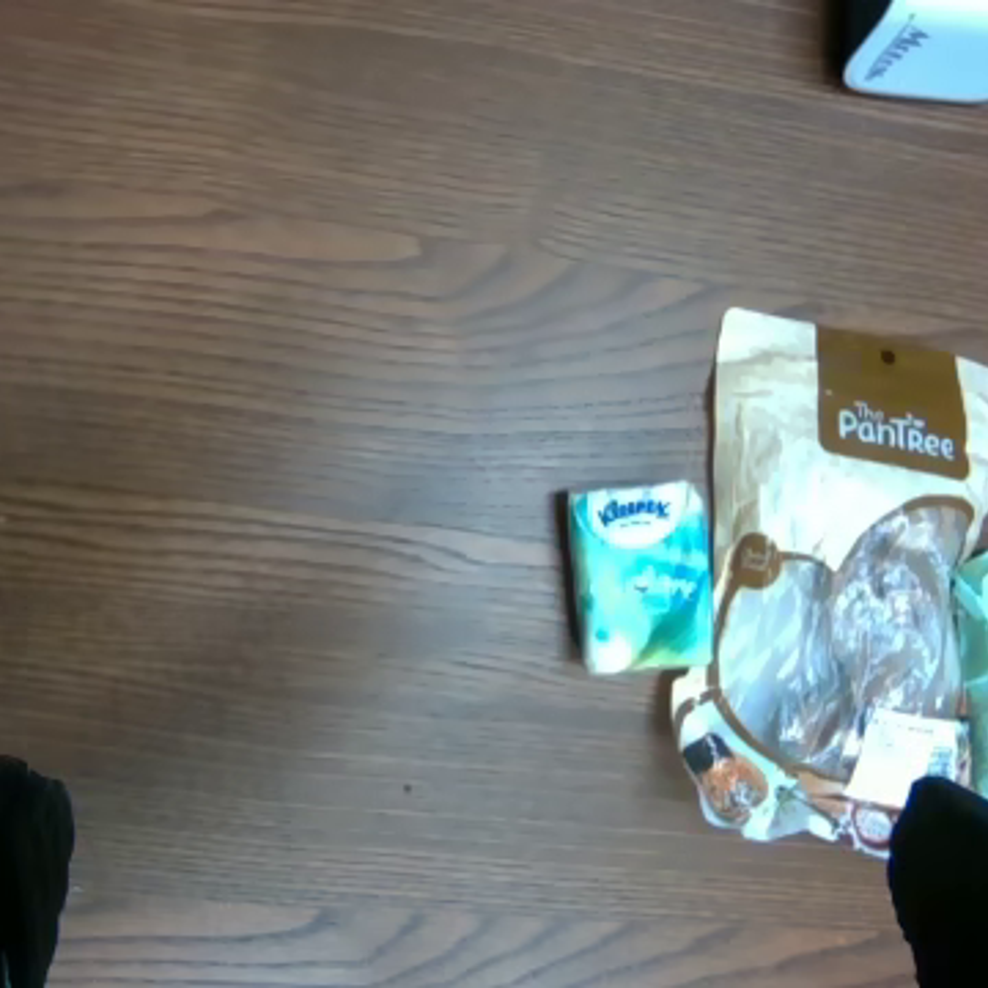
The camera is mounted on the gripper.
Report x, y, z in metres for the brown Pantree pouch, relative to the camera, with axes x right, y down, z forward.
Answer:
(0.172, -0.024, 0.379)
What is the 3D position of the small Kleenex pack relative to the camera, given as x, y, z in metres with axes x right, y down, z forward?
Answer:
(0.068, 0.033, 0.360)
